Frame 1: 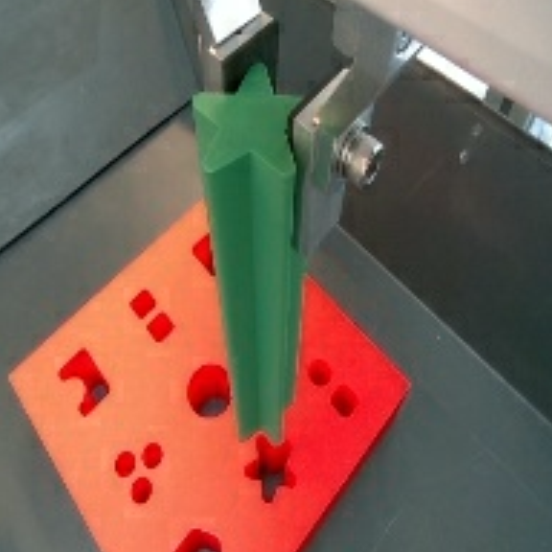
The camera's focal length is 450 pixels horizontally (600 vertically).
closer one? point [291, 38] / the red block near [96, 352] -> It's the red block near [96, 352].
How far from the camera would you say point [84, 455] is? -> It's 32 centimetres away.
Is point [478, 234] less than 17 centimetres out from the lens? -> No
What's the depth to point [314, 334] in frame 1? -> About 38 centimetres.
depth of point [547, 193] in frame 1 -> Depth: 34 centimetres.
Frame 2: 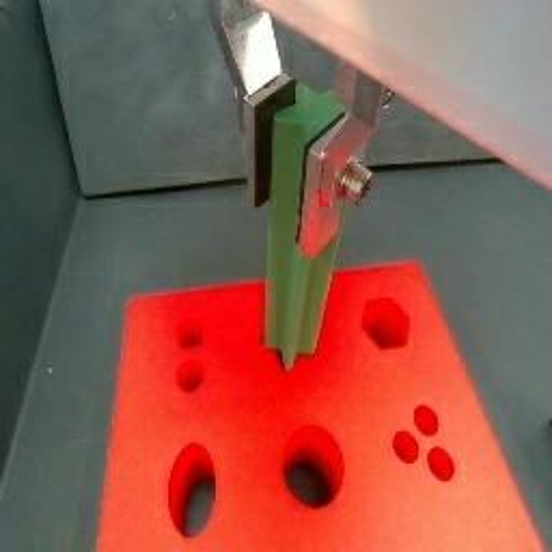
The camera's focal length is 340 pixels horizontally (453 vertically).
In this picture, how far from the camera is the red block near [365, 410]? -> It's roughly 21 centimetres from the lens.
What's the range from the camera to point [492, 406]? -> Close to 26 centimetres.
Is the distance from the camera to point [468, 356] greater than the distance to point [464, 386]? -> Yes
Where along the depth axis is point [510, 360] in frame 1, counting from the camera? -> Point [510, 360] in frame 1 sits about 41 centimetres away.
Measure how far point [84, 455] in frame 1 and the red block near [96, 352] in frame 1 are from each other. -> About 6 centimetres apart.
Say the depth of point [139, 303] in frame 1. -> 39 centimetres or so.
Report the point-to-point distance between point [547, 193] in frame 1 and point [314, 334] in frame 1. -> They're about 19 centimetres apart.
